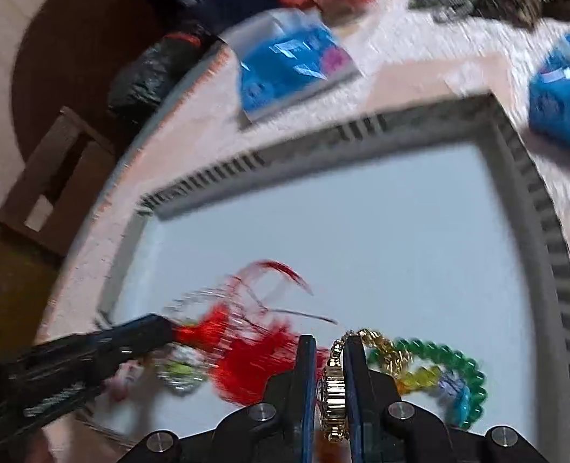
What depth does the camera see the spot at (119,183) at? Use centimeters.
50.5
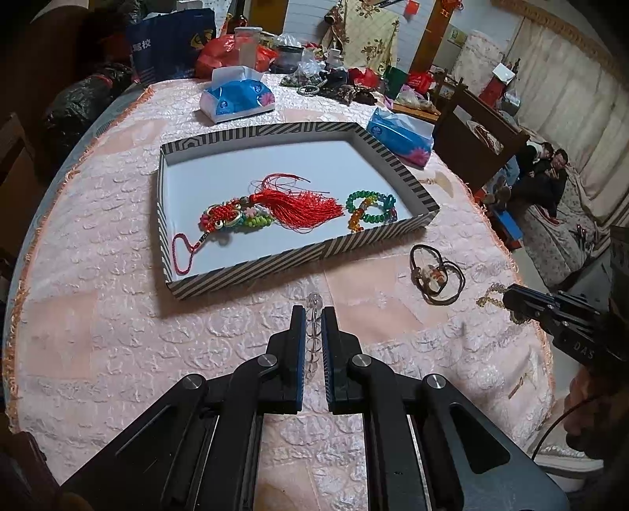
What depth does the camera see the spot at (464,179) at? Use centimeters.
76.8
